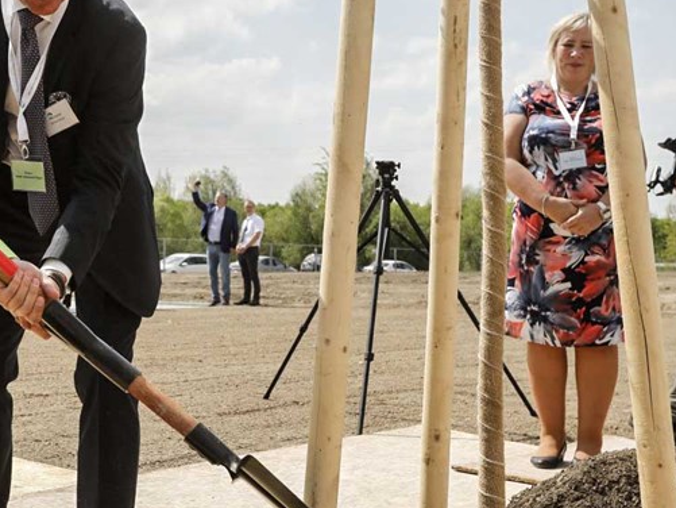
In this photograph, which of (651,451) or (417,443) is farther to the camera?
(417,443)

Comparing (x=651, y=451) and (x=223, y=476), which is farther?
(x=223, y=476)

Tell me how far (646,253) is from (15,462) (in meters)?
3.49

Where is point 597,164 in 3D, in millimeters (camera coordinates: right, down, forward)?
(1072, -378, 4939)

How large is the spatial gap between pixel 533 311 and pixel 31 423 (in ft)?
10.2

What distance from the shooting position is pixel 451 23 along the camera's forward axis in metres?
2.56

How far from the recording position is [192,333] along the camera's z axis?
566 inches

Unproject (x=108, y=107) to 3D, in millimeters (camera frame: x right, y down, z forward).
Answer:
(-621, -398, 3014)

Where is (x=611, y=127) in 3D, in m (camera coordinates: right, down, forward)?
(0.50, -0.23, 2.18)

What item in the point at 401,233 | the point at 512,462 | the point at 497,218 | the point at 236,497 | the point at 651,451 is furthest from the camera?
the point at 401,233

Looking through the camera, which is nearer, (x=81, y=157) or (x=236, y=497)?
(x=81, y=157)

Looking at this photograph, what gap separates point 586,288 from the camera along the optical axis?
4.98m

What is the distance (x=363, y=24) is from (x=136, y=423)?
136cm

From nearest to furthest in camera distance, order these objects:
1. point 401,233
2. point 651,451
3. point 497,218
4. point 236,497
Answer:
point 651,451 < point 497,218 < point 236,497 < point 401,233

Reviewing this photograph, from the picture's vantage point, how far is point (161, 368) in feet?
33.0

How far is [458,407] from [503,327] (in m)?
5.18

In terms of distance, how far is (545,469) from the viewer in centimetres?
499

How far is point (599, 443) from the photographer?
4977mm

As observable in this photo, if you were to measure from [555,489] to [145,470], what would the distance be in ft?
6.60

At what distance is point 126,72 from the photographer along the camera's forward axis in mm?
3023

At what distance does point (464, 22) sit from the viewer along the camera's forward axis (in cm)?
256

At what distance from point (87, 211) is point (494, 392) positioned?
1099 millimetres

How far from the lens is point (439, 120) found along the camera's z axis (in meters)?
2.59
